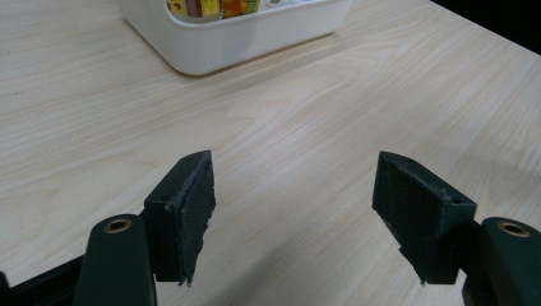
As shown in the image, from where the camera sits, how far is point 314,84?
259 mm

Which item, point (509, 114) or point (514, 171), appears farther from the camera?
point (509, 114)

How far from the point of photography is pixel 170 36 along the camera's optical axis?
0.20 meters

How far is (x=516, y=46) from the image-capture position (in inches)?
15.98

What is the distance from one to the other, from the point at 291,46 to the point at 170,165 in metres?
0.19

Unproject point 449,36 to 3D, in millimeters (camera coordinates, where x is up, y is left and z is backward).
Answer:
(164, -252, -386)

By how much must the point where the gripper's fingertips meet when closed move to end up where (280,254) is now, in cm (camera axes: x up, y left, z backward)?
(-4.9, 0.4, -4.2)

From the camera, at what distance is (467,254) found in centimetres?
7.0

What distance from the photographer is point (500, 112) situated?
0.950 ft

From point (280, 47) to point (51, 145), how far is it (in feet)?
0.68

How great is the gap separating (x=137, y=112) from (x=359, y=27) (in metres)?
0.29

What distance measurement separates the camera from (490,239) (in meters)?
0.06

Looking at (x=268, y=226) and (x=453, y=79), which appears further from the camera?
(x=453, y=79)

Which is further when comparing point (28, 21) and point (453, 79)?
point (453, 79)

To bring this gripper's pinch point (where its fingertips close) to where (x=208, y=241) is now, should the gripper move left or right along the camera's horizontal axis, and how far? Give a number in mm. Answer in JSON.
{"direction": "left", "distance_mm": 44}

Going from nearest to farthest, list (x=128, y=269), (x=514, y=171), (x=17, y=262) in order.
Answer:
(x=128, y=269)
(x=17, y=262)
(x=514, y=171)

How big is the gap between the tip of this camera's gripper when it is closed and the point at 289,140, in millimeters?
98

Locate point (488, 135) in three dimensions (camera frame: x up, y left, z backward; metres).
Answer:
(0.017, -0.206, -0.261)

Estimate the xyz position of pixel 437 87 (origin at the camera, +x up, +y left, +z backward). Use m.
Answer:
(0.071, -0.179, -0.297)

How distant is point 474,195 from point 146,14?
28.8 centimetres

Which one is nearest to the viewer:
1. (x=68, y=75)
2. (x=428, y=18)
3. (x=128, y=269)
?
(x=128, y=269)

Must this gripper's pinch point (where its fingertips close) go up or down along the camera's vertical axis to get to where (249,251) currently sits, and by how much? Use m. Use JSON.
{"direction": "down", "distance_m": 0.047}

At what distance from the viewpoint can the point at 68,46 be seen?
0.23 metres

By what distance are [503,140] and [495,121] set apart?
0.03 m

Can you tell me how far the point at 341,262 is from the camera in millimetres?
159

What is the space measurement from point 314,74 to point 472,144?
0.16m

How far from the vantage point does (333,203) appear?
18.3cm
